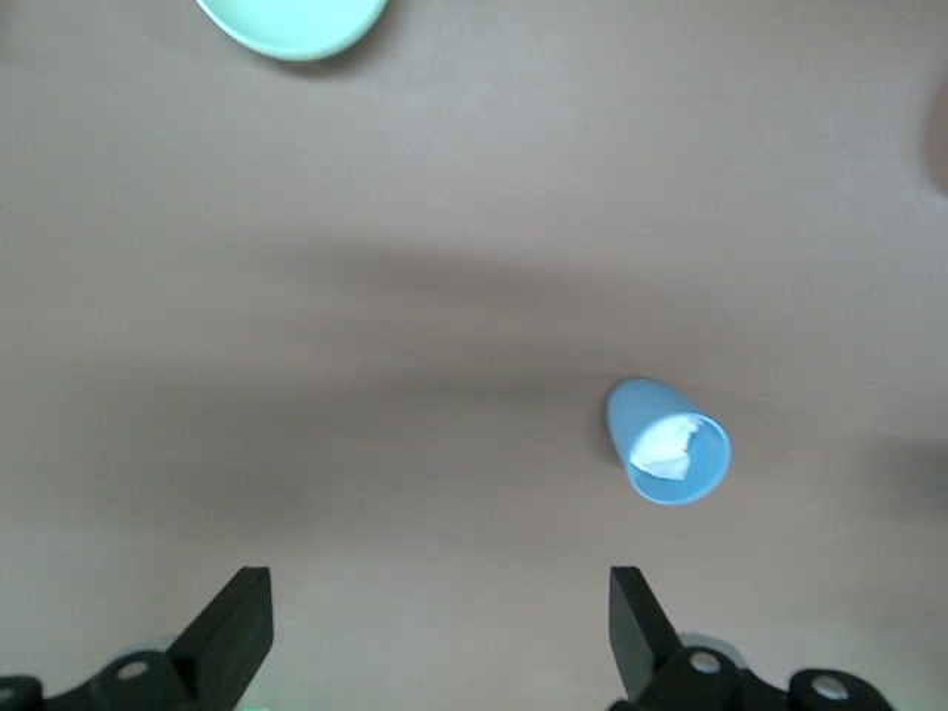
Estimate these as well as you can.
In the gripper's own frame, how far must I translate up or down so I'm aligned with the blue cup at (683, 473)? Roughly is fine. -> down: 6 cm
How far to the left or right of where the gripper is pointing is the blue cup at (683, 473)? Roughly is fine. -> right: 18 cm
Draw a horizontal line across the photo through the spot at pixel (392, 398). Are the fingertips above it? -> no
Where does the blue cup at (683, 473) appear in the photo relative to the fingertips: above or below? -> above
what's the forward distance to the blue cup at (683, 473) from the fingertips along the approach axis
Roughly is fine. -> 31 cm
